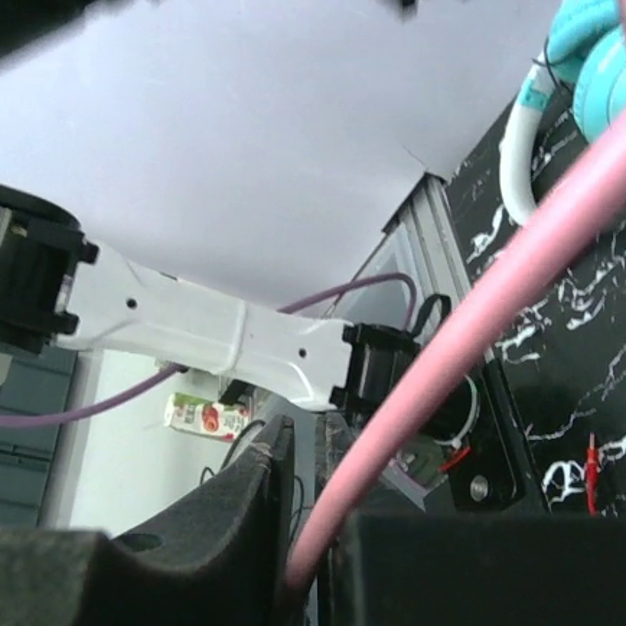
Horizontal alignment with the padded ear cup at [606, 75] requires moving which way, left or right?
=> right
Work out how far the padded ear cup at [606, 75] is from the camera's viewpoint. Answer in mm.
=> 397
